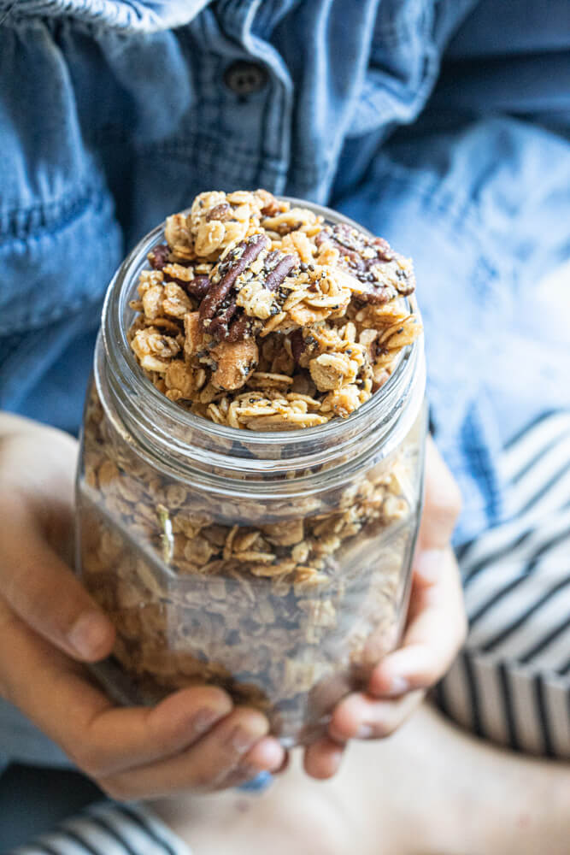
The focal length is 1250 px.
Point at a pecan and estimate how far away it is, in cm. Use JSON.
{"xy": [367, 262], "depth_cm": 32.7}
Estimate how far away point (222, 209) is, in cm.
32.1
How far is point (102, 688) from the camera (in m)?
0.42
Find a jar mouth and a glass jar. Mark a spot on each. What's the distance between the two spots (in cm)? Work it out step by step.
Jar mouth: at (229, 435), depth: about 30.3 cm
Glass jar: at (243, 533), depth: about 32.7 cm
Difference across the image: about 2.6 cm
Depth difference = 32.7 - 30.3 = 2.4 cm
Total distance = sqrt(difference across the image^2 + depth difference^2) = sqrt(2.6^2 + 2.4^2) = 3.5 cm
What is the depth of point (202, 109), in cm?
44.6
